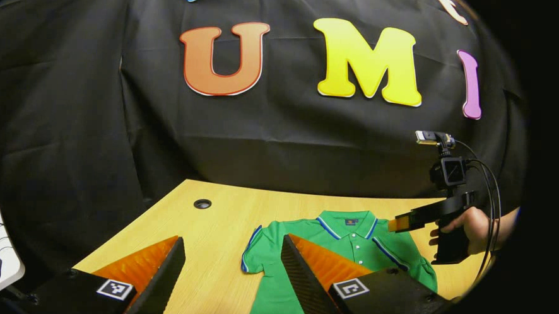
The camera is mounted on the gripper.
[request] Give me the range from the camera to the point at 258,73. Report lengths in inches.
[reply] About 22 inches from the camera.
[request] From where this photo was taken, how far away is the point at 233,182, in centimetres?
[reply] That's 67 centimetres.
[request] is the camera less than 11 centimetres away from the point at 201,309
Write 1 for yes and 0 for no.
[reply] 0
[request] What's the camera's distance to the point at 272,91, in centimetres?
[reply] Maybe 56 centimetres.
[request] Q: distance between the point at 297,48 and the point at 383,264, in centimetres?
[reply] Roughly 65 centimetres in a straight line.
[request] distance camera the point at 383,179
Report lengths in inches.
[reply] About 24 inches from the camera.
